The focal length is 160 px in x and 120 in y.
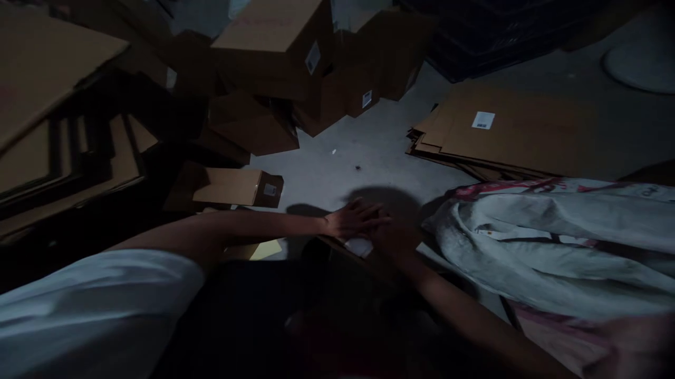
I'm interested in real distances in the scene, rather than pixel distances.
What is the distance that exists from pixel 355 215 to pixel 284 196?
1.258 feet

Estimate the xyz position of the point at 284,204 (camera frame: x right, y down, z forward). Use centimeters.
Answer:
(-20.4, 8.9, 69.8)

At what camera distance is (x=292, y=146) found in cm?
73.0

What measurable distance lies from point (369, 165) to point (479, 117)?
39.8 centimetres

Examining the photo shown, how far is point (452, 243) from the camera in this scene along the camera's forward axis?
1.160ft

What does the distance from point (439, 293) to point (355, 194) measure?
0.43 m

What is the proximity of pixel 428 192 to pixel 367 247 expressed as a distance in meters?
0.38

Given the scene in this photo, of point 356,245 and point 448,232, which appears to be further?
point 356,245

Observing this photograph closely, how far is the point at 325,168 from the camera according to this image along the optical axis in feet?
2.33

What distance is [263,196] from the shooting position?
0.58m

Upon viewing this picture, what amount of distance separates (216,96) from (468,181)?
972 mm

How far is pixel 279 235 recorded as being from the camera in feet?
1.03

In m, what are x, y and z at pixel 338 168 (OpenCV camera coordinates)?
(0.024, -0.114, 0.701)

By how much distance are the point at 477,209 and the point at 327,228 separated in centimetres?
31.8

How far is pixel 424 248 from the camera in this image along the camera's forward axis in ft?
1.86

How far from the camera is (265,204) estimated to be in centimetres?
60.4

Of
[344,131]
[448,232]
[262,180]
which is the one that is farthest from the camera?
[344,131]

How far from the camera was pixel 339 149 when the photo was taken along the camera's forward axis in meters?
0.72

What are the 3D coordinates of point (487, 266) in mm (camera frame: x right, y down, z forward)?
(303, 200, 319)

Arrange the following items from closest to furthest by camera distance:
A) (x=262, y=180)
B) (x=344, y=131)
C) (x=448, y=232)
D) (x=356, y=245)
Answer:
(x=448, y=232)
(x=356, y=245)
(x=262, y=180)
(x=344, y=131)

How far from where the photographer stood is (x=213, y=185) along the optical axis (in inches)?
20.40

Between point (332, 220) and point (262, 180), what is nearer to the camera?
point (332, 220)
